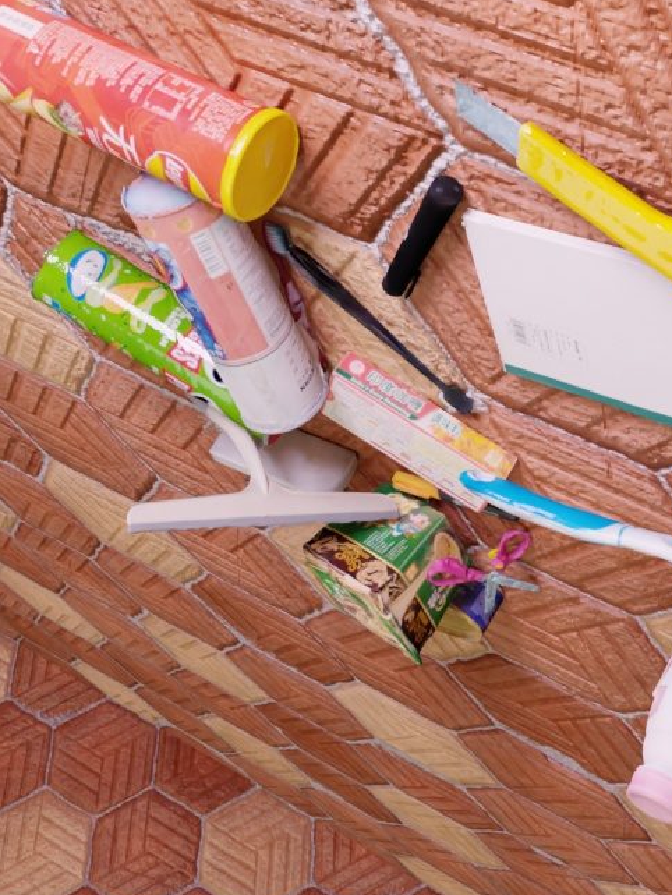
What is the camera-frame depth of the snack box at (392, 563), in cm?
113.4
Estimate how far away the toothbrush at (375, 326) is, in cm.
91.8
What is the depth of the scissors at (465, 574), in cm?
111.1
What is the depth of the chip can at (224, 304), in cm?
90.4
